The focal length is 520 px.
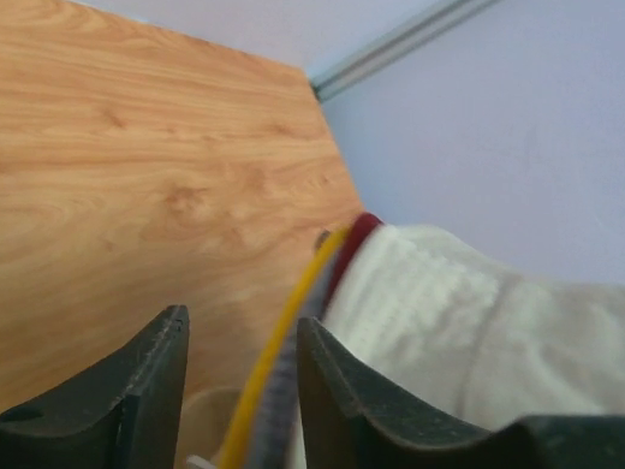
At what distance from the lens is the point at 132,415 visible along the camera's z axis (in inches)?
2.82

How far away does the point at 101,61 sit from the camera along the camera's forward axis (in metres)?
0.336

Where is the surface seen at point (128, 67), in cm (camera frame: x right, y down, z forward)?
(-13.2, -11.9, 36.0)

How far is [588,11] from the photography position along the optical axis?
65.3 cm

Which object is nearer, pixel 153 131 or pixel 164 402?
pixel 164 402

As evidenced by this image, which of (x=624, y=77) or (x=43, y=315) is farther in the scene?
(x=624, y=77)

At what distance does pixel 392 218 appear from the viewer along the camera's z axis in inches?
30.55

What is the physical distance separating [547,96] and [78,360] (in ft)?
2.096

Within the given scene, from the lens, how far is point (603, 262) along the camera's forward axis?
0.685 meters

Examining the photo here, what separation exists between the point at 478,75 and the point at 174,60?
437 mm

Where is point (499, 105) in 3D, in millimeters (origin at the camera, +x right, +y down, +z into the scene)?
(234, -164, 703)

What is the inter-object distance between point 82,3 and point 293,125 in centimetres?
27.7

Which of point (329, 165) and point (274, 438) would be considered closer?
point (274, 438)

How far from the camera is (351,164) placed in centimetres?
78.7

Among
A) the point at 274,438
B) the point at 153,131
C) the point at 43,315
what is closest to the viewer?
the point at 274,438

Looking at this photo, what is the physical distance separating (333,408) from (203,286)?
0.271 m

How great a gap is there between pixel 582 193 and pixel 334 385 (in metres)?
0.680

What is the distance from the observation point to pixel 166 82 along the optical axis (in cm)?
39.4

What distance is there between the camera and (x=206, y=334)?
326mm

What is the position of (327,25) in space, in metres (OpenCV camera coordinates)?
(0.014, -0.226, 0.579)

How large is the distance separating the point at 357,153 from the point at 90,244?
0.558 metres

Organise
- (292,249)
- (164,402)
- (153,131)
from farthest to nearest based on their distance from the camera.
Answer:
(292,249) → (153,131) → (164,402)

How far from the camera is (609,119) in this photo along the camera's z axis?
2.170ft
